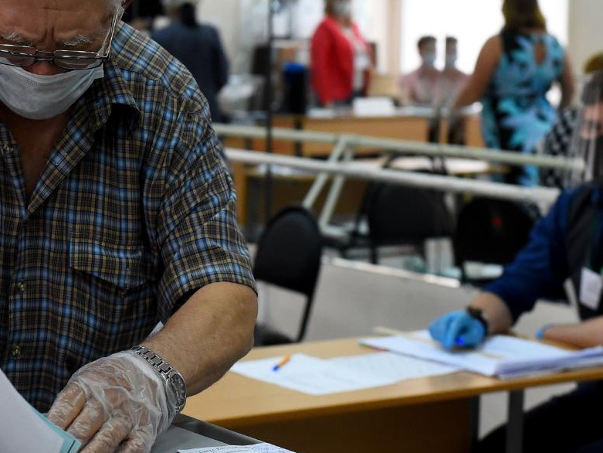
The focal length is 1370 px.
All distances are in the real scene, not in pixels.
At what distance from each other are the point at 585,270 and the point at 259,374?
2.91 feet

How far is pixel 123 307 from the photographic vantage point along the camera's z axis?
5.35 feet

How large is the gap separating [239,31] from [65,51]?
5.08 metres

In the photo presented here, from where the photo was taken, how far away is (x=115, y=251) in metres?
1.59

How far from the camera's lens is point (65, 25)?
142cm

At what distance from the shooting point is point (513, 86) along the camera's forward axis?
4.92 metres

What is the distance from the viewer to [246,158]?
548 centimetres

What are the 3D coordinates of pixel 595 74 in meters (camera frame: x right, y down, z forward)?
(0.69, -0.36, 3.26)

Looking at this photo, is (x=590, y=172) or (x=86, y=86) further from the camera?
(x=590, y=172)

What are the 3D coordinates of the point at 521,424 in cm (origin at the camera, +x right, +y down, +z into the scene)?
(49, 44, 305)

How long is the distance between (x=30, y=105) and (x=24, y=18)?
0.13m

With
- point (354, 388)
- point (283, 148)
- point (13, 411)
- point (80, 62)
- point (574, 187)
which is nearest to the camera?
point (13, 411)

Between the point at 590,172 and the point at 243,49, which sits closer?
the point at 590,172

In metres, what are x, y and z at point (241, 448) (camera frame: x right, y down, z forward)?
(-0.06, 0.24, 1.47)

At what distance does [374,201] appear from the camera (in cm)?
509

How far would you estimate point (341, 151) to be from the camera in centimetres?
540

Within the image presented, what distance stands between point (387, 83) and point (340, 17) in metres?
0.32

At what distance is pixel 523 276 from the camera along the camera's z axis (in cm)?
333

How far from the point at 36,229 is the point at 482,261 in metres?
3.22

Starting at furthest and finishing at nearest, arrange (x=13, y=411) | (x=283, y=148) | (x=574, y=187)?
1. (x=283, y=148)
2. (x=574, y=187)
3. (x=13, y=411)

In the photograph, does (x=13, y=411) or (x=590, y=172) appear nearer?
(x=13, y=411)

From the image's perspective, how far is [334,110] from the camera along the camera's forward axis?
18.6ft

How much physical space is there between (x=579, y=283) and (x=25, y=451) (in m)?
2.26
